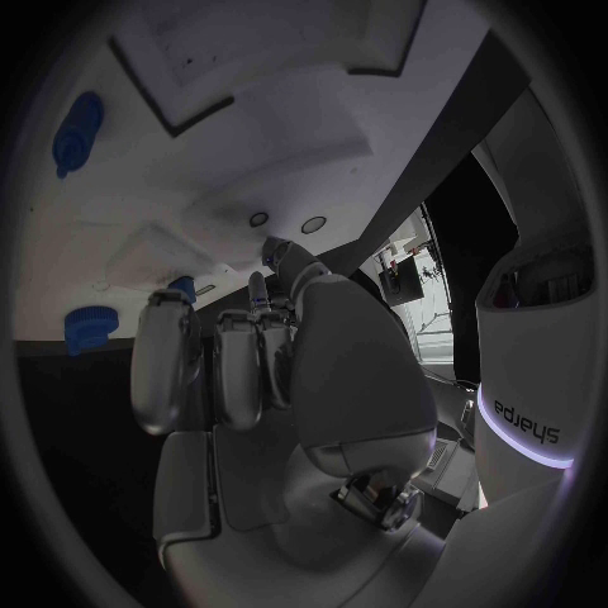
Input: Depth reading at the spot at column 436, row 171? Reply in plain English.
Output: Its depth is about 12.7 centimetres.
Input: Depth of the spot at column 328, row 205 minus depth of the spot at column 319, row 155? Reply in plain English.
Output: The spot at column 328, row 205 is 4.6 centimetres farther back.
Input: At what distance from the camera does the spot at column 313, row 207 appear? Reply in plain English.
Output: Its depth is about 11.3 centimetres.
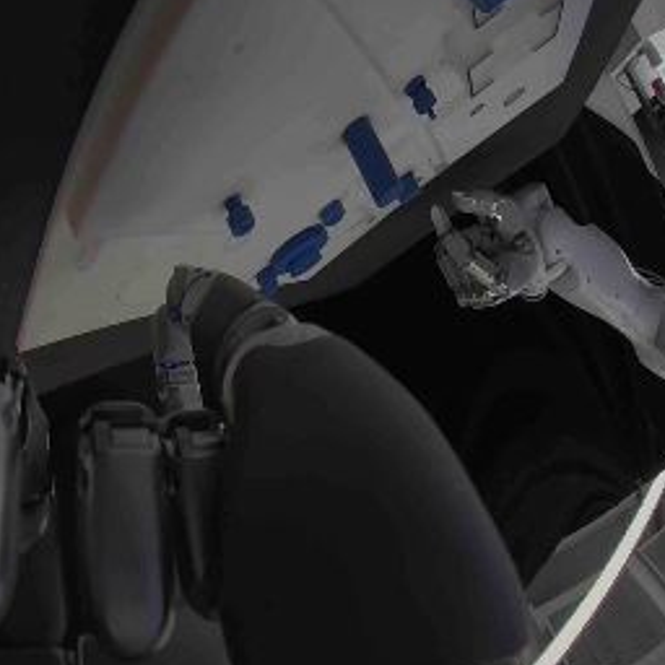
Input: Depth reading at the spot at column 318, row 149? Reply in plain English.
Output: Its depth is about 17.5 centimetres.
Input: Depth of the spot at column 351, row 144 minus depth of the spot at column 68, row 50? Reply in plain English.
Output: The spot at column 351, row 144 is 10.0 centimetres farther back.
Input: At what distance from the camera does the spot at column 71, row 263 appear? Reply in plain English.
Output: Its depth is about 13.7 centimetres.
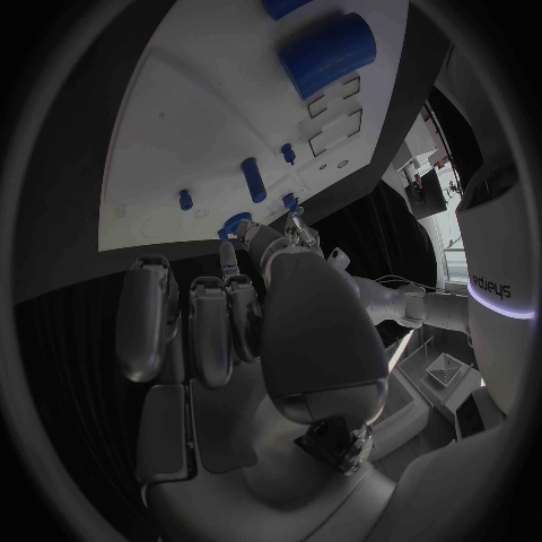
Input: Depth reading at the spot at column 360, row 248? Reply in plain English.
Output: Its depth is about 132.6 centimetres.
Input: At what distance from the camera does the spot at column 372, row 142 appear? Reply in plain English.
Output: Its depth is about 20.1 centimetres.
